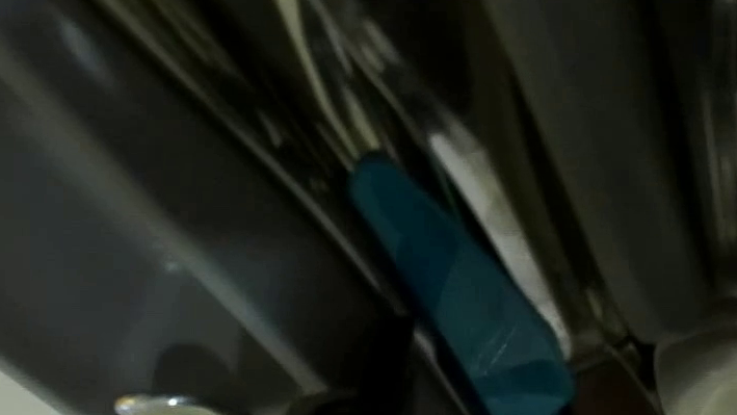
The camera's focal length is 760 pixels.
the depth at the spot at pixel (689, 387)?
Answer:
Its depth is about 6.6 inches.
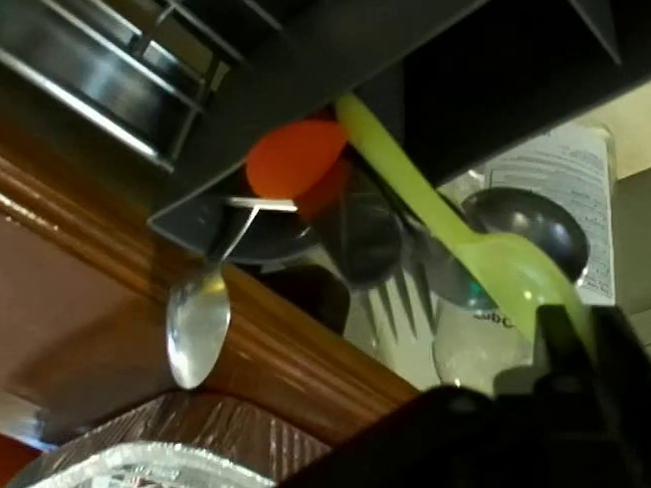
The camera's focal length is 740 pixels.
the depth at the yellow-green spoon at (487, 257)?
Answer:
Its depth is about 6.8 inches.
